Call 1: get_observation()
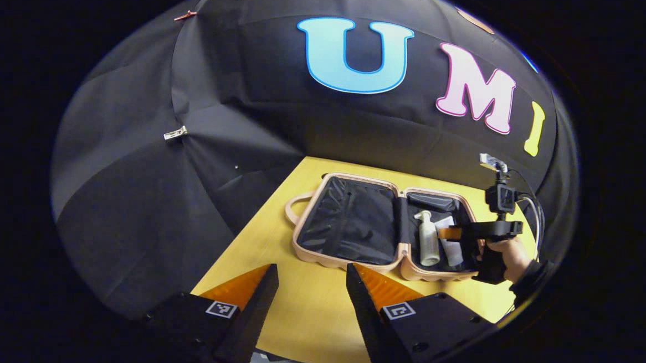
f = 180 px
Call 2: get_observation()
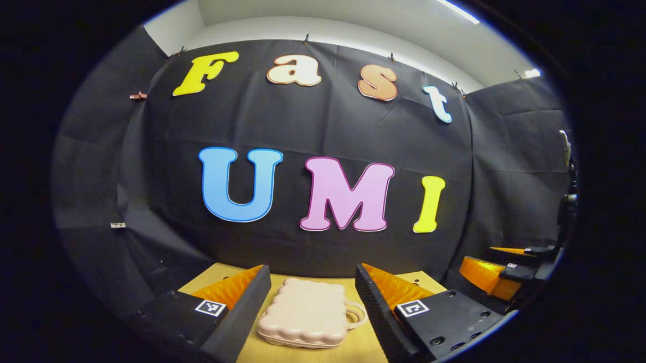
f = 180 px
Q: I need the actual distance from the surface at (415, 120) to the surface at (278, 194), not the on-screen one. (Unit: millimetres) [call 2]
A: Just about 731 millimeters.
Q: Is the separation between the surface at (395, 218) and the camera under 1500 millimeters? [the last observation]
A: Yes.
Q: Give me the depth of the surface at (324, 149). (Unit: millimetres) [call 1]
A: I'd say 690 millimeters.
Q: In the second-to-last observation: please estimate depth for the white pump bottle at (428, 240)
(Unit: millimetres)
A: I'd say 366 millimeters.
